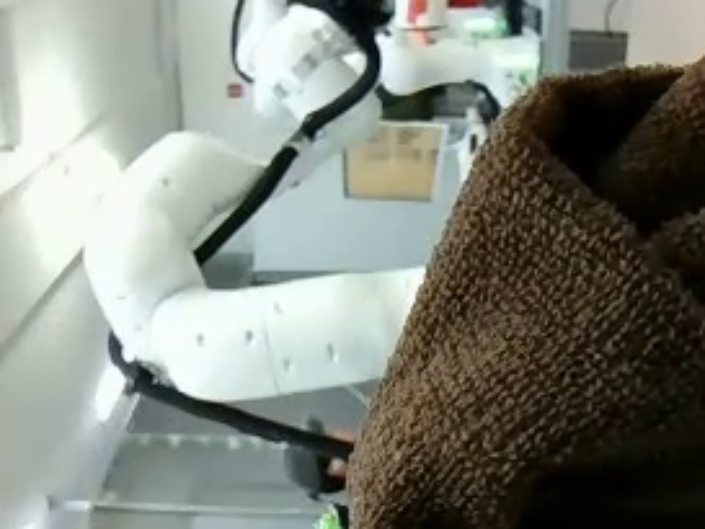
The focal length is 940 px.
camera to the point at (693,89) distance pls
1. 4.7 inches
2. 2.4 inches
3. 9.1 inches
1.
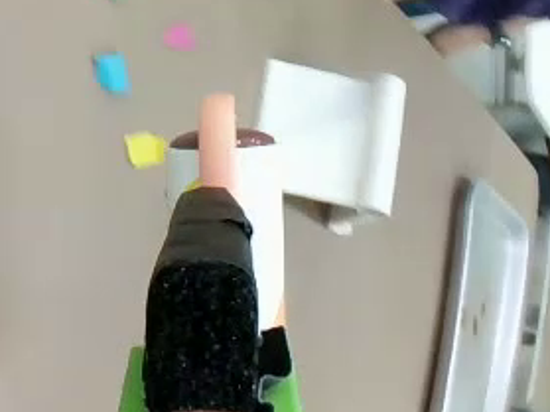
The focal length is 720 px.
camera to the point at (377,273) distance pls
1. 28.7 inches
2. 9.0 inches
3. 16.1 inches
1.
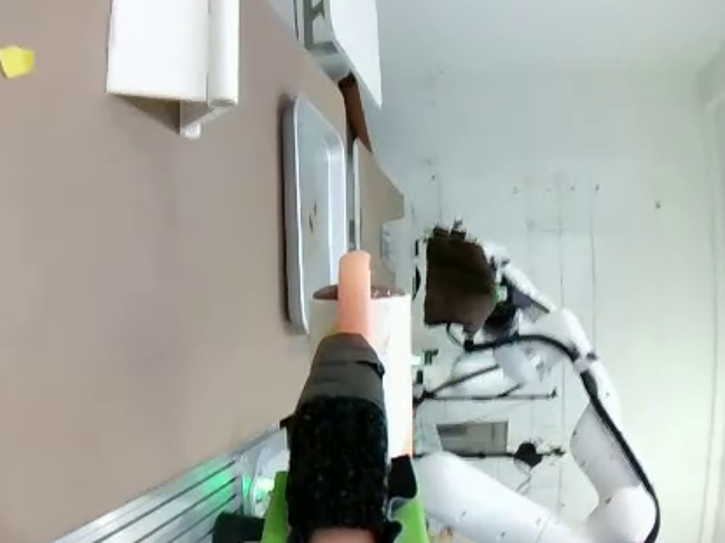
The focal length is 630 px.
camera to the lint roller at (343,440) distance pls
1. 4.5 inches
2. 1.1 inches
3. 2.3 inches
1.
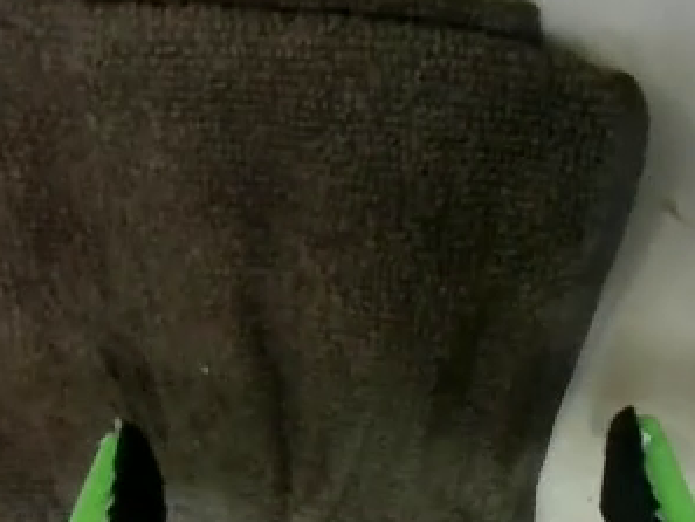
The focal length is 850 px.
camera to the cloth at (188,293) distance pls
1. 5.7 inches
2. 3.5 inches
1.
